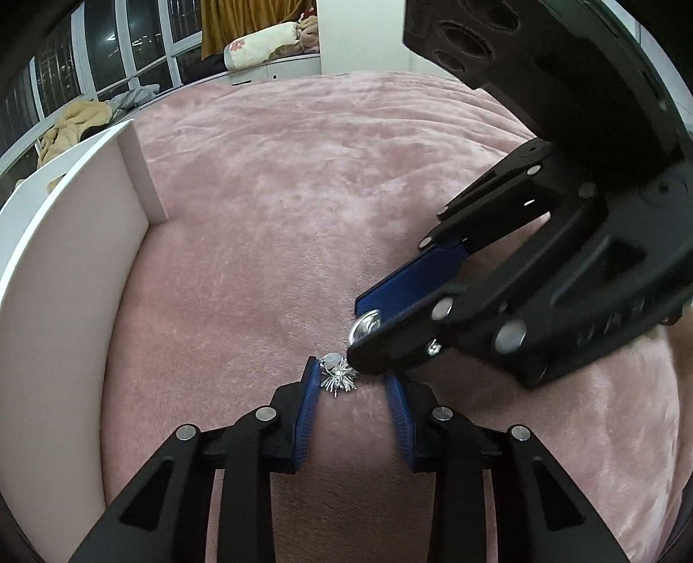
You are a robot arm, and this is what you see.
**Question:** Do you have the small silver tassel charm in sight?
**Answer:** yes

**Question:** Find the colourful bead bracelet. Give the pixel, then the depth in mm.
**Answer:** colourful bead bracelet not visible

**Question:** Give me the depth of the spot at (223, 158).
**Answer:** 226 millimeters

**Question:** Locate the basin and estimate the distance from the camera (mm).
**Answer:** no basin visible

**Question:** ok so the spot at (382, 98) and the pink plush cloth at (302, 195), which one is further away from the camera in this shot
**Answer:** the spot at (382, 98)

